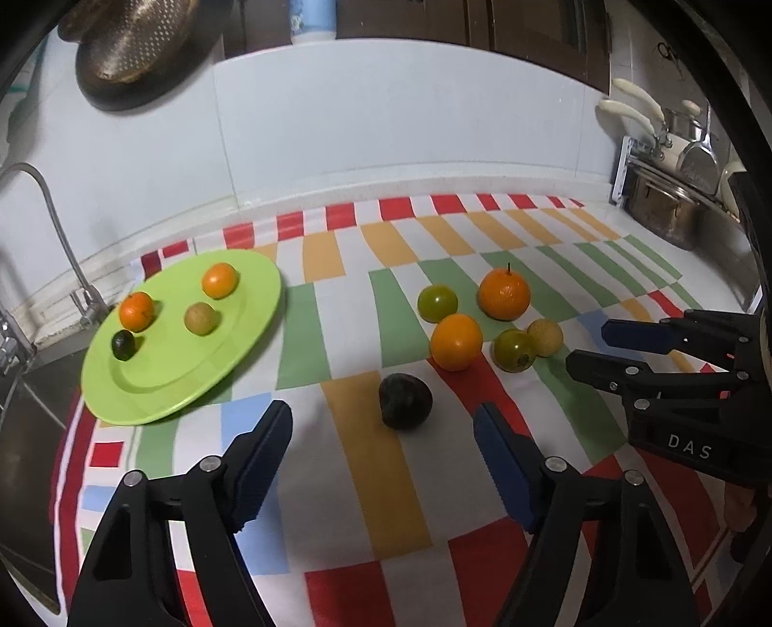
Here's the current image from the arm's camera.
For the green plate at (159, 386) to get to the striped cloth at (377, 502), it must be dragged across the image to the right.
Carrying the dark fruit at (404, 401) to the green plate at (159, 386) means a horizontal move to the left in the frame.
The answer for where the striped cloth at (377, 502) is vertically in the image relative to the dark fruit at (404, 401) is down.
